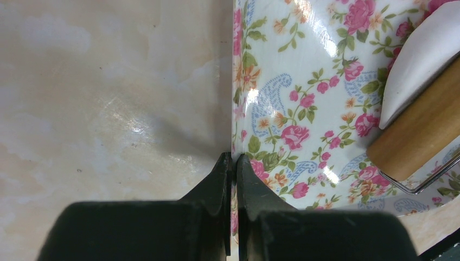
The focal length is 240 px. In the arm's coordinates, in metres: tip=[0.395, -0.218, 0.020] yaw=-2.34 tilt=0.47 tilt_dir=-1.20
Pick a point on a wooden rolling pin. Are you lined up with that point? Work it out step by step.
Wooden rolling pin: at (423, 130)
Going straight down, the gripper lands at: (233, 159)
Error right in the picture ≈ 0.116 m
Error up in the picture ≈ 0.020 m
Picture right, in the arm's axes = (cos(yaw), sin(yaw)) = (cos(-2.34), sin(-2.34)) = (-0.696, -0.718)
Picture up, in the arm's axes = (-sin(yaw), cos(yaw)) = (0.718, -0.696)
Move = error right × picture right + error up × picture up = 0.116 × (-0.696, -0.718) + 0.020 × (0.718, -0.696) = (-0.066, -0.097) m
New position = tip + move = (0.395, -0.218) + (-0.066, -0.097) = (0.329, -0.315) m
Distance to move = √((-0.066)² + (-0.097)²) = 0.117 m
Lined up (within 0.02 m)? 0.117 ≥ 0.02, so no
